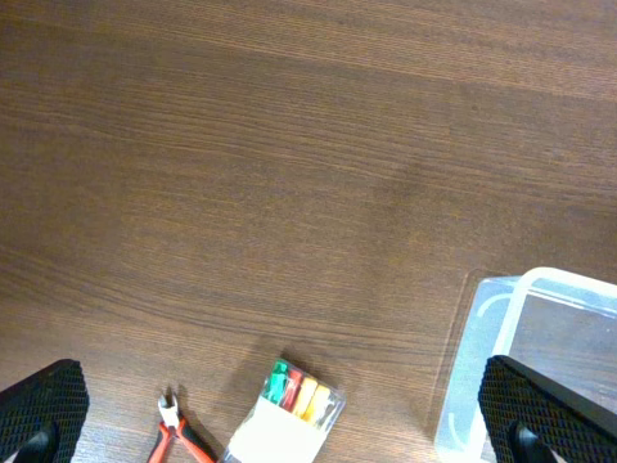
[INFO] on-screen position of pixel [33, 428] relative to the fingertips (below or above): below
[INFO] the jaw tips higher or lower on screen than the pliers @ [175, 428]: higher
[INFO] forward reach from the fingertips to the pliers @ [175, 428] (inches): 7.4
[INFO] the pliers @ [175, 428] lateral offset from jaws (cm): left: 10.0
